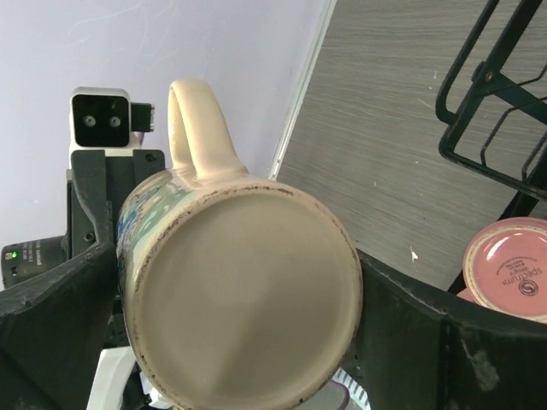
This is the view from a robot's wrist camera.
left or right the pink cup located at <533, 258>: right
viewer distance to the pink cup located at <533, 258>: 10.8 inches
